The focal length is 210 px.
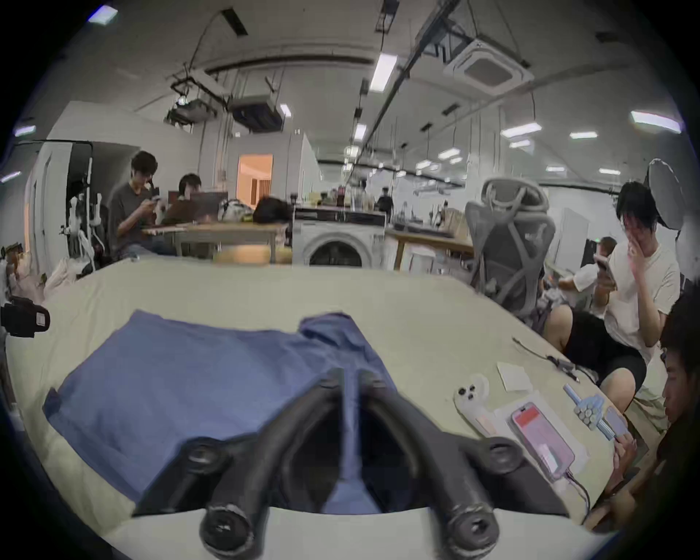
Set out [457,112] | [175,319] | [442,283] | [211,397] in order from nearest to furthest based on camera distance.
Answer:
[211,397] < [175,319] < [442,283] < [457,112]

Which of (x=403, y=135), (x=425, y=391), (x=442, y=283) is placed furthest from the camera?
(x=403, y=135)

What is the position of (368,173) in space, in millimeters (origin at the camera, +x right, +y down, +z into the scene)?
(723, -4248, 7557)

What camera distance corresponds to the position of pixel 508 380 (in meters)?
0.318

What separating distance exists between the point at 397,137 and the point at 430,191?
2.664 metres

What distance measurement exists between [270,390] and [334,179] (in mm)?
8495

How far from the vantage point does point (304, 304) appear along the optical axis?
0.592 meters

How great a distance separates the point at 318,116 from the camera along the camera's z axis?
6145 mm

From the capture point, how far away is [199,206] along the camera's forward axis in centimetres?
113.2

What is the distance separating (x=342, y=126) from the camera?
6.390m

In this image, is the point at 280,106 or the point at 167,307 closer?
the point at 167,307

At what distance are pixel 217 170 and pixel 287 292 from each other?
20.135ft

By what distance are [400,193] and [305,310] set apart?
8222 millimetres

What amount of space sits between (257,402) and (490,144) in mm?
7490

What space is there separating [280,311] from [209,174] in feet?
20.231

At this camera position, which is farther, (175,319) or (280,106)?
(280,106)

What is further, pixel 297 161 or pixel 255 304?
pixel 297 161

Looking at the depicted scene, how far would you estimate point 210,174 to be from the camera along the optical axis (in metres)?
4.419

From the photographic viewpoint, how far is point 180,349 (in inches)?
12.37

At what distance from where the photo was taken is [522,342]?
0.461 m

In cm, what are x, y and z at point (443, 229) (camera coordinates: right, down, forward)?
(72.1, -38.8, 146.4)

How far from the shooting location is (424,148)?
23.506 ft

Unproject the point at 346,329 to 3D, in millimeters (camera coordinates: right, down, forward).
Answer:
(-8, 102, 420)
